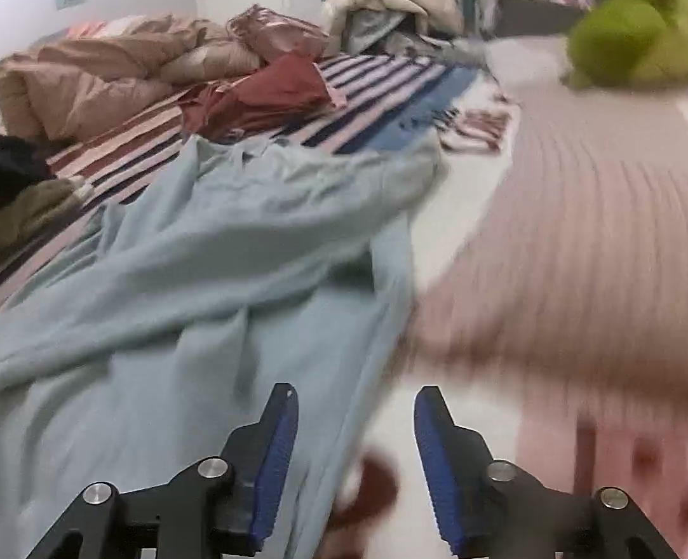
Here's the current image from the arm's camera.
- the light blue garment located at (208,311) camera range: 24.9cm
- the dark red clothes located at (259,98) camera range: 58.1cm
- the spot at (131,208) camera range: 34.3cm
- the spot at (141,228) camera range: 31.6cm
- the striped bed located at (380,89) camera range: 76.5cm
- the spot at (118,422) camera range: 18.5cm
